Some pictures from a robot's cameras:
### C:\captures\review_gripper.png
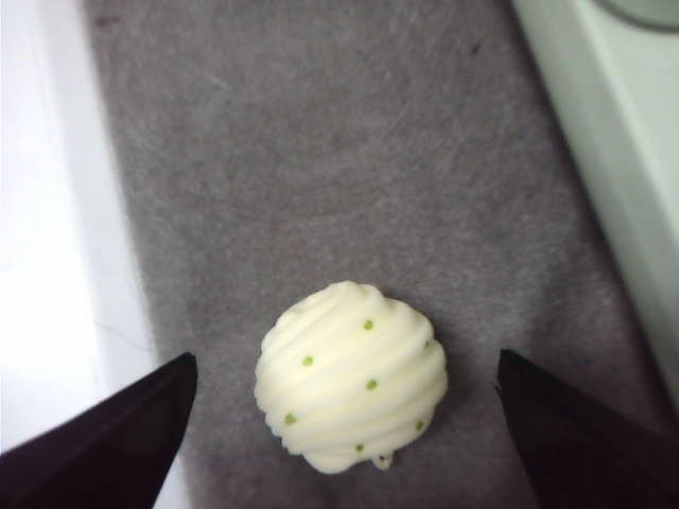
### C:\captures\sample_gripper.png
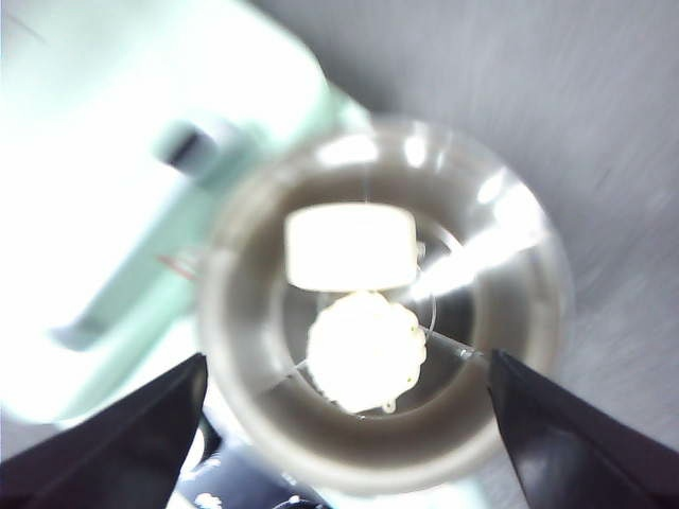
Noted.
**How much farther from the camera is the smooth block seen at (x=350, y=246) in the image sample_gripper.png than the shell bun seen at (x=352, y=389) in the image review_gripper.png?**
8.3 centimeters

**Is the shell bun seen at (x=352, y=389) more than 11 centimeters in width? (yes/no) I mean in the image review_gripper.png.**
no

